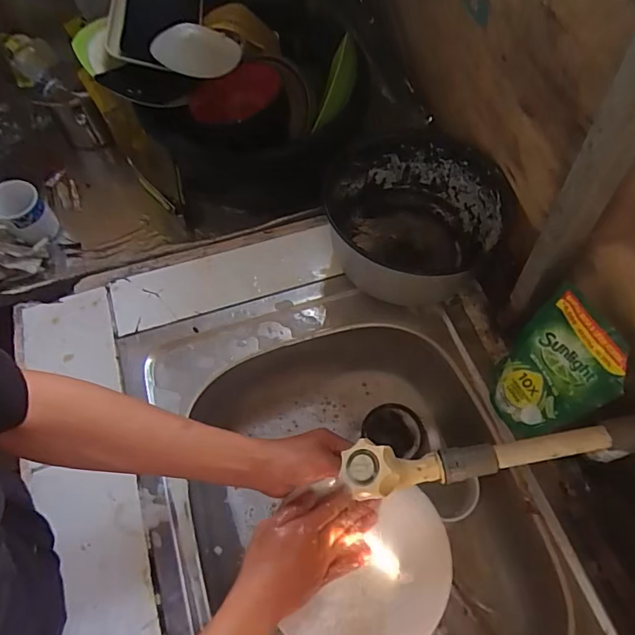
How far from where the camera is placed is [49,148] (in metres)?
1.090

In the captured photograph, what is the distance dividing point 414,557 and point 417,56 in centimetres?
78.0

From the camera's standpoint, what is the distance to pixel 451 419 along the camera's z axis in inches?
28.31

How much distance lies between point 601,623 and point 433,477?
260 mm

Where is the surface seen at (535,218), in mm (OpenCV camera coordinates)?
(263, -119, 574)

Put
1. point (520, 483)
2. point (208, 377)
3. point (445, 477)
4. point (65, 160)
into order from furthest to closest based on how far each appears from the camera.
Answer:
point (65, 160), point (208, 377), point (520, 483), point (445, 477)

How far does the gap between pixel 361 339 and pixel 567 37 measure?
408 millimetres

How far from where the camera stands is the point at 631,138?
36.7cm

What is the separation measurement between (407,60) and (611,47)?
1.793 feet

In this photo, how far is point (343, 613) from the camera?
0.490 meters

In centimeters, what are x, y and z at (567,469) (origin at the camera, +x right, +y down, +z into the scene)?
(29.7, 18.0, 55.4)

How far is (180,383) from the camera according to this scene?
631 mm

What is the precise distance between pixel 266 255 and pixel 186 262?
0.383ft

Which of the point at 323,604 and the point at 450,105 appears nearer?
the point at 323,604

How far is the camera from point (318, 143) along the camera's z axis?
2.325 feet

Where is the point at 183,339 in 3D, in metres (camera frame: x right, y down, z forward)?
(-0.179, 0.031, 0.650)

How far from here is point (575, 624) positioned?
0.492m

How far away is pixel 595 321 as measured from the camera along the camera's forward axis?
1.513 feet

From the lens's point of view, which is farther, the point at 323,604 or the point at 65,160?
the point at 65,160

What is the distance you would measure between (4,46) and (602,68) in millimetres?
1204

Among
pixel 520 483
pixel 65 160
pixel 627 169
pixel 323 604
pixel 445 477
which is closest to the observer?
pixel 627 169

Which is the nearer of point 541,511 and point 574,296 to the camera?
point 574,296

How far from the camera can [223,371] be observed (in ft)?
2.082
